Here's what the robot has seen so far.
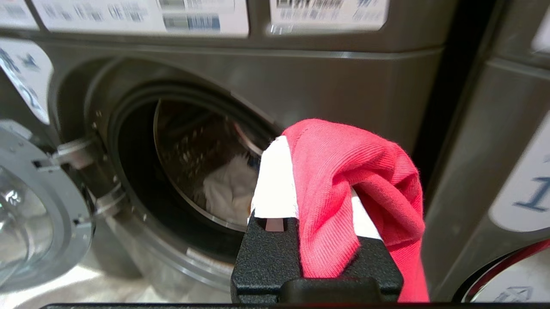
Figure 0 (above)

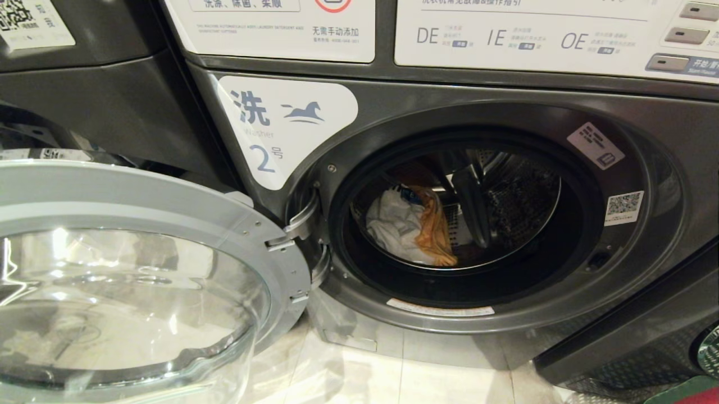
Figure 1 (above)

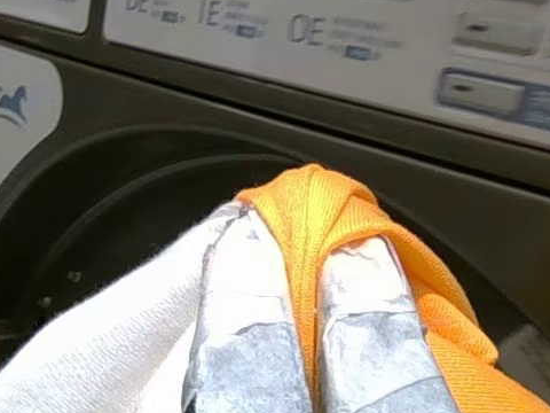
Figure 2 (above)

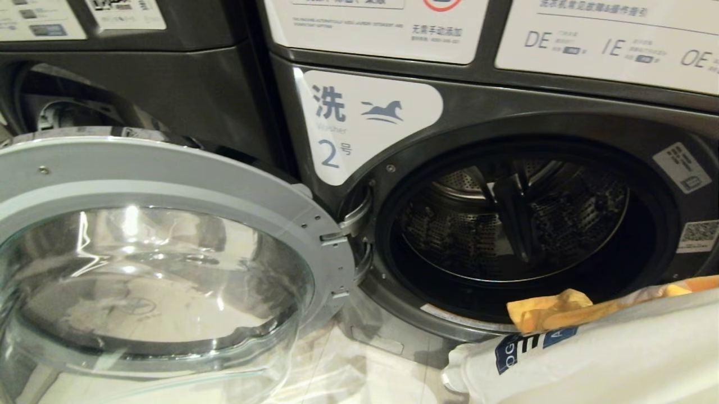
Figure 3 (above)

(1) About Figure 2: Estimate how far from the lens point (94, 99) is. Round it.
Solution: About 0.37 metres.
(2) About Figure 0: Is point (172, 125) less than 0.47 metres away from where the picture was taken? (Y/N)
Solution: N.
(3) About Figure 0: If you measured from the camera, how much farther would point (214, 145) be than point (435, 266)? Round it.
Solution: Something like 0.42 metres.
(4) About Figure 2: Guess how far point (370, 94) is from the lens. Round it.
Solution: 0.27 metres from the camera.
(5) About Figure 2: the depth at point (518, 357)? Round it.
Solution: I'd say 0.25 metres.
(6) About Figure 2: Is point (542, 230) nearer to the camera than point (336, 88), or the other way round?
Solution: Point (542, 230) is nearer the lens.
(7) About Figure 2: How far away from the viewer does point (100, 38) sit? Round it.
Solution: Close to 0.37 metres.
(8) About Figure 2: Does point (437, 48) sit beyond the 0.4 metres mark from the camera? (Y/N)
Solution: N.
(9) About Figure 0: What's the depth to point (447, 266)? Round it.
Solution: Close to 0.36 metres.
